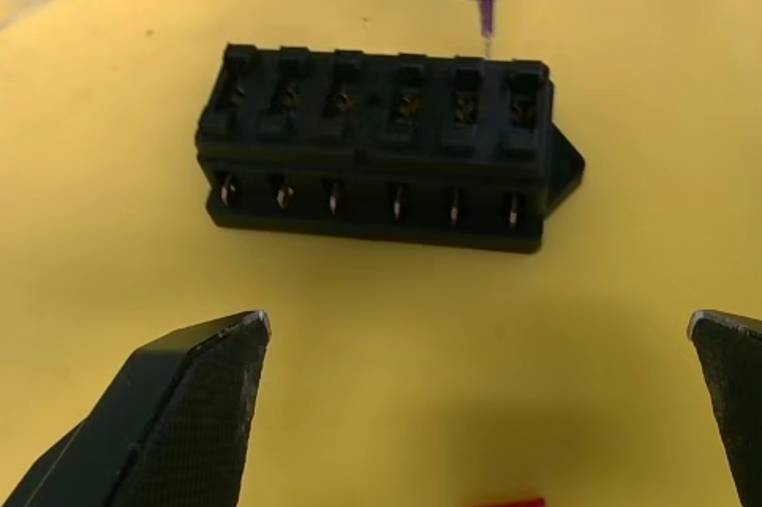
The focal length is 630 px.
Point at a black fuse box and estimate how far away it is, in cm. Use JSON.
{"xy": [413, 149], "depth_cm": 15.2}
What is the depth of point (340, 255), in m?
0.17
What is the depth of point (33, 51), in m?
0.21
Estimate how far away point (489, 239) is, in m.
0.16
